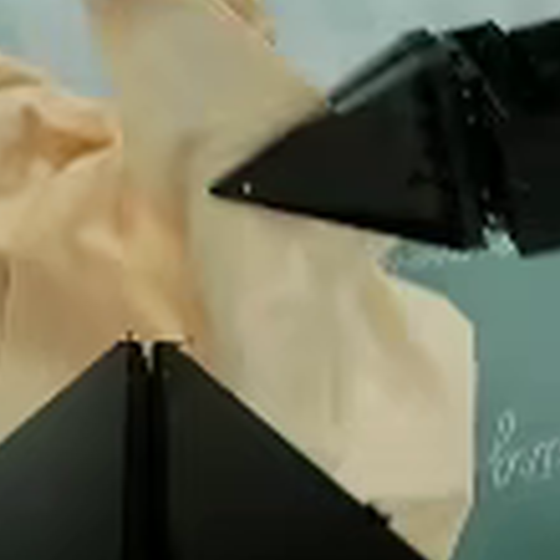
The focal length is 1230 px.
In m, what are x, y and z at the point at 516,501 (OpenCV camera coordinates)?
(0.121, 0.113, 0.651)

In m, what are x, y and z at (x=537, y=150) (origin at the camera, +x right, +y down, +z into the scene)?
(0.071, -0.036, 0.345)

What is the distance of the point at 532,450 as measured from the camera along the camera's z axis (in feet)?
2.188

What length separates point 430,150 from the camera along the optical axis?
35.4 centimetres

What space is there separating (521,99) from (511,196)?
27 millimetres

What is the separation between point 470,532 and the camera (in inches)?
24.64

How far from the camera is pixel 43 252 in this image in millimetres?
494

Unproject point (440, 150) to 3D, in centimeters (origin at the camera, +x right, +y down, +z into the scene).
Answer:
(4.6, -3.7, 35.3)

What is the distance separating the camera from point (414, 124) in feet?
1.158

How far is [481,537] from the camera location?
63.0cm

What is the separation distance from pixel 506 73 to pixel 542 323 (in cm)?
36.8

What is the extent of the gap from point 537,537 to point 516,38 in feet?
1.198

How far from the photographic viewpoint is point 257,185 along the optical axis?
0.366 m

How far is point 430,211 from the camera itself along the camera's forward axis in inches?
14.12

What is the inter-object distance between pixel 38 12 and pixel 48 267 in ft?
0.436

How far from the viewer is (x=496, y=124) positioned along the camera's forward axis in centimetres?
34.7

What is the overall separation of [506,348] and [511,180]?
33.6 cm
